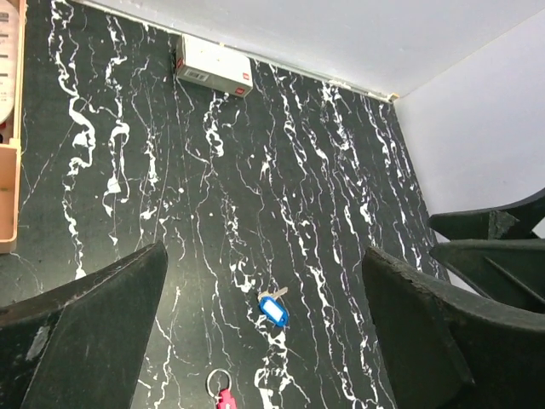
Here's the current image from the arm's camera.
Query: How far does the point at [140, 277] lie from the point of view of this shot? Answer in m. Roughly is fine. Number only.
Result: 0.12
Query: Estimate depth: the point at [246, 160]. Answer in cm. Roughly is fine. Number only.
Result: 50
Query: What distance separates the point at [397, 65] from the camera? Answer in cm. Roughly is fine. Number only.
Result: 75
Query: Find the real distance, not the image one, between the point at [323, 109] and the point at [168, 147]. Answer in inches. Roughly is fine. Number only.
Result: 14
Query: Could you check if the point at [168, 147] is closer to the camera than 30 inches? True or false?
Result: True.
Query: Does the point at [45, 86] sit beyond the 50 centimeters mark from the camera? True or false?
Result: False.
